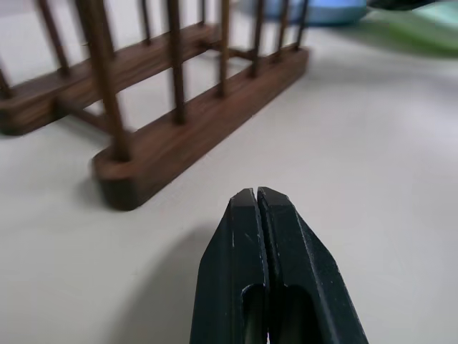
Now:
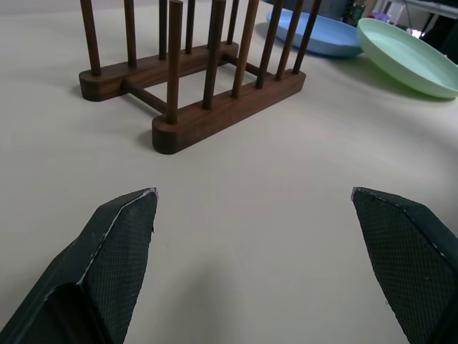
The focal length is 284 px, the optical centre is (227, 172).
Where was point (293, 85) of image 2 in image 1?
[297, 67]
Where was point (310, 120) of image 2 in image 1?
[332, 112]
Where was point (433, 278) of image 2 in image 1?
on the gripper
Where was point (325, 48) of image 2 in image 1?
[327, 14]
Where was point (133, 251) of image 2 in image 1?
on the gripper
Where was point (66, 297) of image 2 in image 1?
on the gripper
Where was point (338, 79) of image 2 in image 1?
[349, 50]
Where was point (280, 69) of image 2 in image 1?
[278, 47]
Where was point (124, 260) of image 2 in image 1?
on the gripper
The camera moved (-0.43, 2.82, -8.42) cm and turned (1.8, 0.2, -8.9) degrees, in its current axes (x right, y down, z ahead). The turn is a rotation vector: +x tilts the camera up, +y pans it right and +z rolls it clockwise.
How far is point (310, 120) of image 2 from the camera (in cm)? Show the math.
Same point in image 1: (332, 112)
Lens distortion: small
Without the rotation = (332, 112) rotated by (-1.8, -0.2, 8.9) degrees = (338, 138)
Shift in x = 338 − 310 = 28 px
Pixels from centre = 338 − 227 = 111 px
Depth = (focal length × move right − pixels from centre × move ahead) ÷ shift = (284 × (-0.43) − 111 × (-8.42)) ÷ 28 = (-122.12 − (-934.62)) ÷ 28 = 812.5 ÷ 28 = 29.0 cm
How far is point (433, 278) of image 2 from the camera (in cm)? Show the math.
Same point in image 1: it moves with the camera, so can't triangulate
Depth by eye ≈ 6.3 cm
